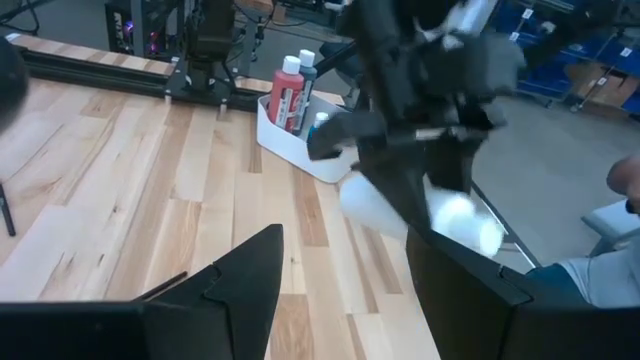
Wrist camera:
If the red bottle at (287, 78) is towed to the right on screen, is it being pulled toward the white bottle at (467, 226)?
yes
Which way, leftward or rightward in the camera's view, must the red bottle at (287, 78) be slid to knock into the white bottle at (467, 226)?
rightward
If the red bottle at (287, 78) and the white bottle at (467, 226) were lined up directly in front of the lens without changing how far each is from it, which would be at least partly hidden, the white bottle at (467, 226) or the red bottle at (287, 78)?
the red bottle
